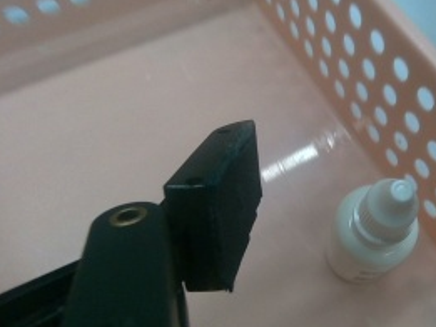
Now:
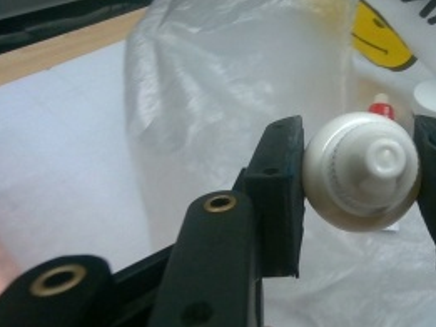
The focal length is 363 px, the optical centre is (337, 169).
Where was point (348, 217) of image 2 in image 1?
moved
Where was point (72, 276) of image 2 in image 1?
on the gripper
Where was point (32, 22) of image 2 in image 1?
out of view
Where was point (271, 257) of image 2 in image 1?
on the gripper
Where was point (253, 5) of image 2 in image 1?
out of view
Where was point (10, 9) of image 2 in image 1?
out of view
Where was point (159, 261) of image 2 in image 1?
on the gripper
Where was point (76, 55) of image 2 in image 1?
out of view
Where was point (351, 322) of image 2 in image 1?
out of view
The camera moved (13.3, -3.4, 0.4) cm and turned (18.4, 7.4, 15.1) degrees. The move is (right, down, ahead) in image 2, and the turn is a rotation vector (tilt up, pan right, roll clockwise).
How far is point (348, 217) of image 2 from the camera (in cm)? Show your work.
Match in image 1: it moved, so can't triangulate
Depth by eye ~ 9.8 cm
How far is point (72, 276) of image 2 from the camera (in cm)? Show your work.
Match in image 1: it moves with the camera, so can't triangulate
Depth by eye ~ 5.8 cm
